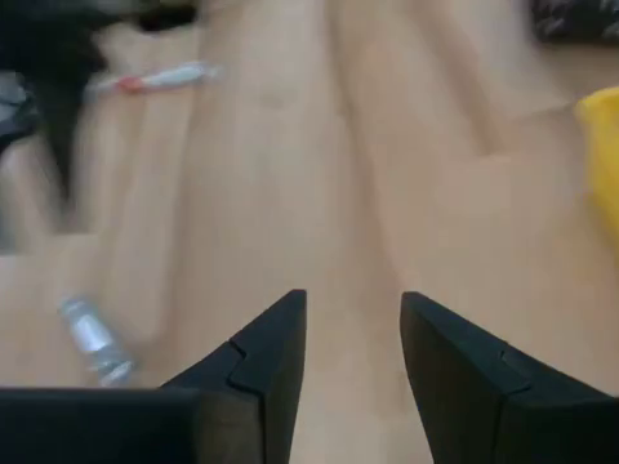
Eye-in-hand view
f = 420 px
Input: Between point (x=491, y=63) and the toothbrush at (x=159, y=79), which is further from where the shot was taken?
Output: The toothbrush at (x=159, y=79), by depth.
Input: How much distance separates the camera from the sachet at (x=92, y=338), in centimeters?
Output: Depth: 24.8 cm.
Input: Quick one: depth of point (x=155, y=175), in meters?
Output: 0.329 m or so.
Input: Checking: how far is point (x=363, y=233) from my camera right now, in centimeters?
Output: Roughly 24.7 cm.
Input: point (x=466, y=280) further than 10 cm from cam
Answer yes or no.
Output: Yes
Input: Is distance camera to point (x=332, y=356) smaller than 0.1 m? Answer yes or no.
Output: No
